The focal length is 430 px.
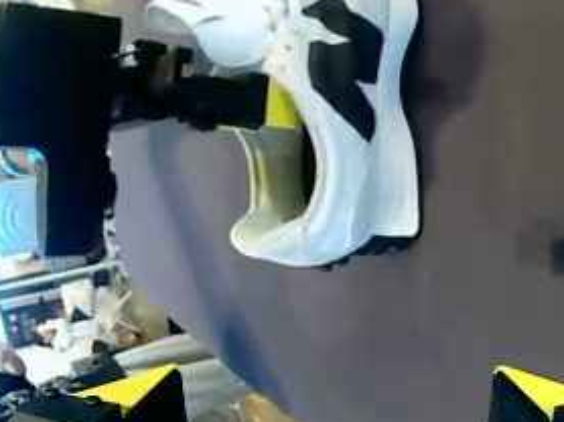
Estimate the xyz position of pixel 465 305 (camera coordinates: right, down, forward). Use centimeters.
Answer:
(12.7, 6.7, 27.4)

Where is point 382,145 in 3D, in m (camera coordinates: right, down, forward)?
(0.066, -0.044, 0.277)

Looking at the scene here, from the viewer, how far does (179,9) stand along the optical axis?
0.685ft

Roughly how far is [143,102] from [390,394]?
31.0 centimetres

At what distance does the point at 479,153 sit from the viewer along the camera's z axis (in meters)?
0.25

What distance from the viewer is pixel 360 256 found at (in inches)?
13.83

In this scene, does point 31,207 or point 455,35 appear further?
point 31,207

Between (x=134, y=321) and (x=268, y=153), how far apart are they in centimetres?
445.8

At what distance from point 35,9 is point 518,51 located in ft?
0.85

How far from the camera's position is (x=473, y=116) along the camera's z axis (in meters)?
0.25

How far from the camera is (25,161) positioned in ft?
9.74

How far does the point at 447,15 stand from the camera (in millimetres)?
249

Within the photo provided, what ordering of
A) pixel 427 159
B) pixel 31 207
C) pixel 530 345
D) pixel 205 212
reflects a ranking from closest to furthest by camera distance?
1. pixel 530 345
2. pixel 427 159
3. pixel 205 212
4. pixel 31 207

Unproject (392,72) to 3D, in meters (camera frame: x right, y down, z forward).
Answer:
(0.074, -0.096, 0.275)

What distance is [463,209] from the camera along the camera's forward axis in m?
0.27

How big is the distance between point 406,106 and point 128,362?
1.57 m

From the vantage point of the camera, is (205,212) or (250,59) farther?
(205,212)

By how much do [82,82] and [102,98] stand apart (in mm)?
12

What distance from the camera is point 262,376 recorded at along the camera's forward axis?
1.721ft

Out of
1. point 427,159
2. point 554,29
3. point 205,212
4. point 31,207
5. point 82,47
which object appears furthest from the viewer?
point 31,207

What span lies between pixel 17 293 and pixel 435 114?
542.5 cm

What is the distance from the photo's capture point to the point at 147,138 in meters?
0.73
